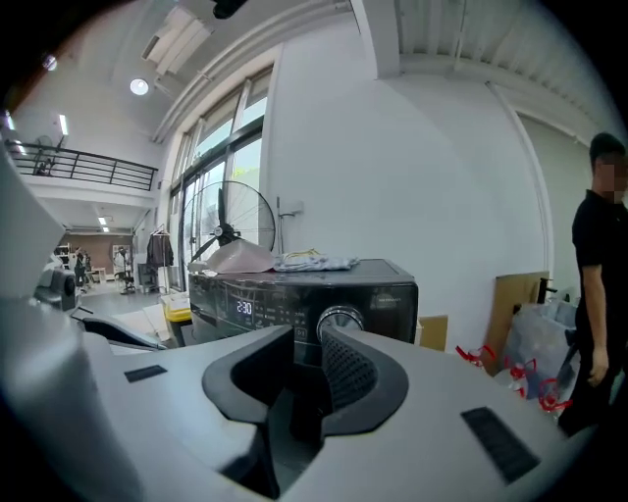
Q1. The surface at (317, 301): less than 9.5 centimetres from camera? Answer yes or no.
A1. No.

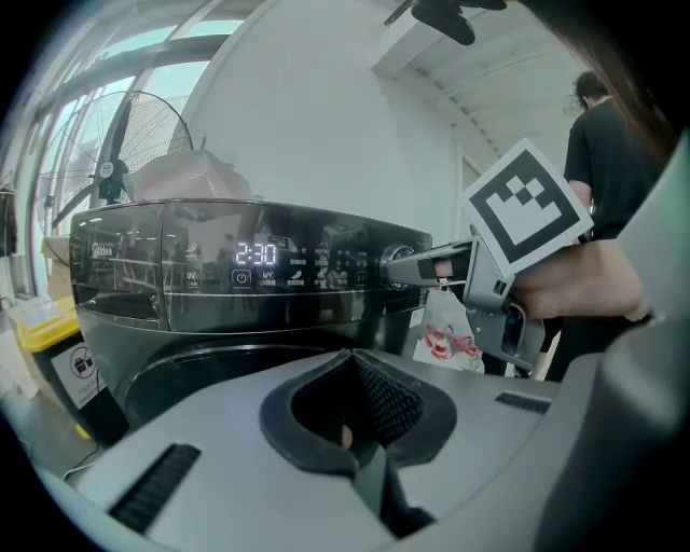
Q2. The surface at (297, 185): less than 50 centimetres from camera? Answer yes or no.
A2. No.

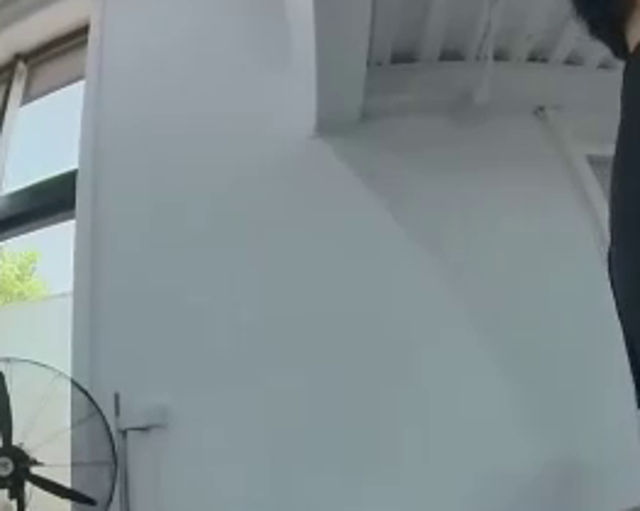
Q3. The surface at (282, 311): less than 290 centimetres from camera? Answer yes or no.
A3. Yes.

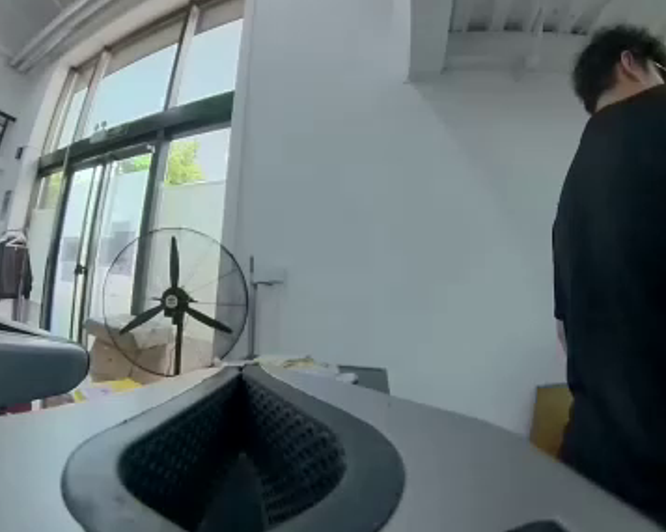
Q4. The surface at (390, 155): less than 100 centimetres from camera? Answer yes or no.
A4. No.

